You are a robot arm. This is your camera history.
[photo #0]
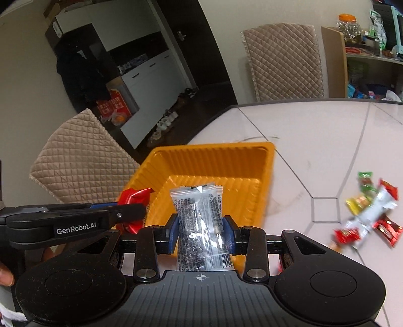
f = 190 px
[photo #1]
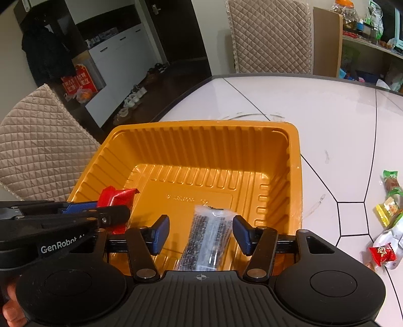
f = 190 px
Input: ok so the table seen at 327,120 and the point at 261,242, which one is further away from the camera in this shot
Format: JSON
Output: {"value": "table seen at 327,120"}
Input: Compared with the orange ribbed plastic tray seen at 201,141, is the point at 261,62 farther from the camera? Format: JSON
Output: {"value": true}
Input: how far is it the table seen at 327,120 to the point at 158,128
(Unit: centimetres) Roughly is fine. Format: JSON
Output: {"value_cm": 29}
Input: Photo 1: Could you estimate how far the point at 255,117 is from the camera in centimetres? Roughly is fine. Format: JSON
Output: {"value_cm": 32}
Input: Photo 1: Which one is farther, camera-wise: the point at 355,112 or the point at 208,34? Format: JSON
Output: {"value": "point at 208,34"}
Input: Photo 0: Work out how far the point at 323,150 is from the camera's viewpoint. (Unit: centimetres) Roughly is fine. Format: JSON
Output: {"value_cm": 33}
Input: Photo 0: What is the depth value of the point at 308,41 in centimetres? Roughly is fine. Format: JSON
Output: {"value_cm": 70}
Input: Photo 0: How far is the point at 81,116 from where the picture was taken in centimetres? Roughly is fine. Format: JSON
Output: {"value_cm": 73}
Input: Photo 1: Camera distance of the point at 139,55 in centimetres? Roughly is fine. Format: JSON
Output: {"value_cm": 217}
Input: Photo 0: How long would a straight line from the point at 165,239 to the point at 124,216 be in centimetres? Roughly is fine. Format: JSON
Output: {"value_cm": 10}
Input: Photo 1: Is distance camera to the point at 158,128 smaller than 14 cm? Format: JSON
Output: {"value": false}
